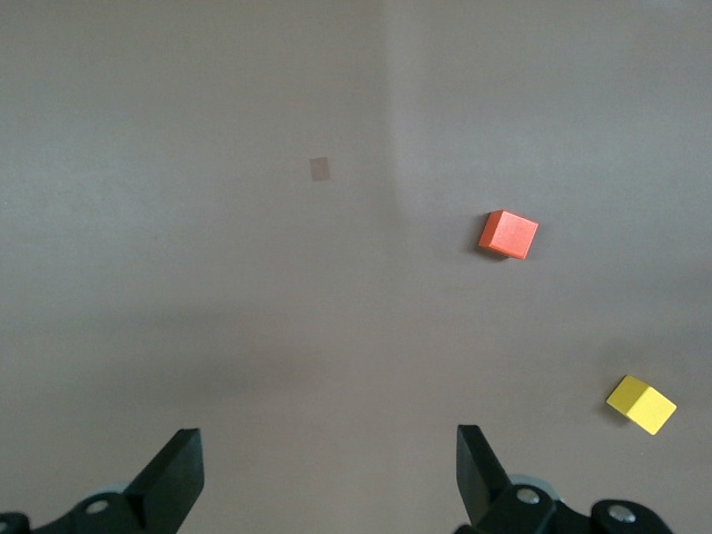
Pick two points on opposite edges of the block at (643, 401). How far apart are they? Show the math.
Physical span: about 5.0 cm
Edges: (631, 419), (652, 388)
Span in the image = sqrt((652 - 631)^2 + (419 - 388)^2) = 37 px
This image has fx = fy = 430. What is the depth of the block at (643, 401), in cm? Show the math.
Distance from the camera = focal length * physical span / span in the image = 430 * 5.0 / 37 = 58.1 cm
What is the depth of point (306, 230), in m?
0.571
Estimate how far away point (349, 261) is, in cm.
57.7
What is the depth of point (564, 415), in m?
0.607
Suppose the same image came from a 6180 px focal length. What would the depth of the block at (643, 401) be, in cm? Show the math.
Distance from the camera = focal length * physical span / span in the image = 6180 * 5.0 / 37 = 835.1 cm
